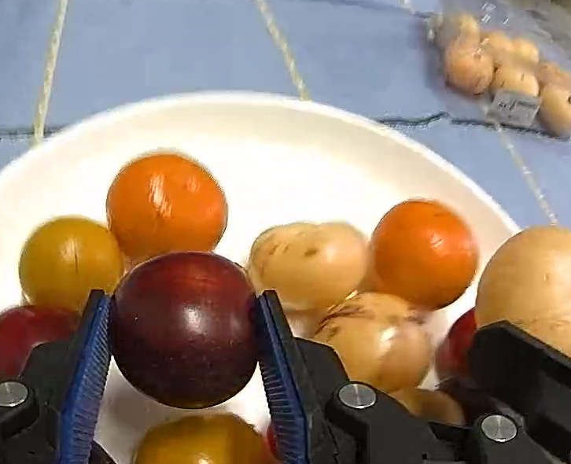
**Question:** Which sits in front relative to the camera, the spot at (476, 49) or the spot at (140, 314)?
**Answer:** spot at (140, 314)

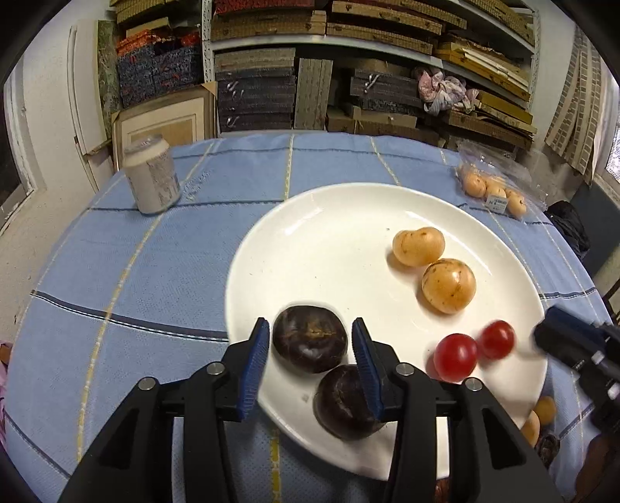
**Question:** Which sits in front relative to the camera, the spot at (260, 213) or the spot at (371, 280)?
**Answer:** spot at (371, 280)

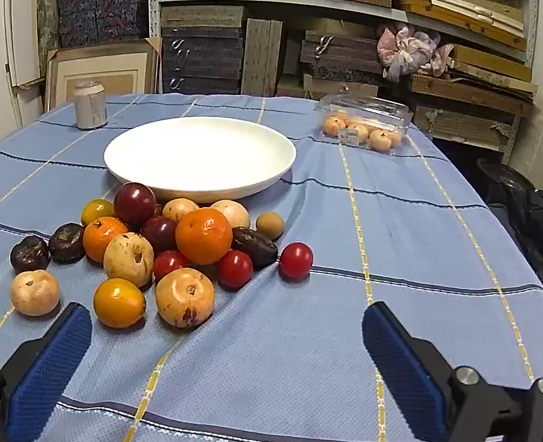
**Question:** Which sits in front relative to the camera, the spot at (291, 430) or the spot at (195, 312)?
**Answer:** spot at (291, 430)

